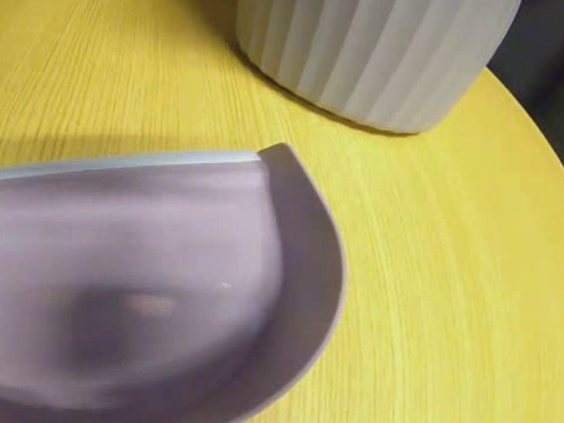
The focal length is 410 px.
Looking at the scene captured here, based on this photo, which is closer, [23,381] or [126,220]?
[23,381]

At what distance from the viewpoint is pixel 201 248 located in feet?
0.569

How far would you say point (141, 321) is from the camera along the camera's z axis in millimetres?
148

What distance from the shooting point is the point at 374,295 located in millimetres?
190

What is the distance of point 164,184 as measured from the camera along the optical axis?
0.577 feet

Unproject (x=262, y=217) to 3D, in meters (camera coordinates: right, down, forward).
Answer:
(-0.010, 0.003, 0.191)

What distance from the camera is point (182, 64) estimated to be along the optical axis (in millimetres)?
247

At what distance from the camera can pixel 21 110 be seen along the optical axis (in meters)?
0.187

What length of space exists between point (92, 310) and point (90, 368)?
0.090 ft

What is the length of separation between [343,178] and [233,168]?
0.067 metres

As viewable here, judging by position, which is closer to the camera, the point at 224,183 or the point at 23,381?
the point at 23,381

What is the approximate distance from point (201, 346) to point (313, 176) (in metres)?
0.118

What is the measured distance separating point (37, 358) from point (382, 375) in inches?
5.92

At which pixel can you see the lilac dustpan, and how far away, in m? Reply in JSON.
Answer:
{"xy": [95, 299], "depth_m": 0.143}

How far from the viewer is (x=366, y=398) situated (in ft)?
0.525

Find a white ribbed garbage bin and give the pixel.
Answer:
(369,0)

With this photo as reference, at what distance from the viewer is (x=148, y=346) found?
0.144 m

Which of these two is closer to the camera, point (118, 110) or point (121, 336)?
point (121, 336)

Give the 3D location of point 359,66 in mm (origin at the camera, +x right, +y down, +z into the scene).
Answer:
(53, -91, 214)

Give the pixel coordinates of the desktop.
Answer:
(470, 311)
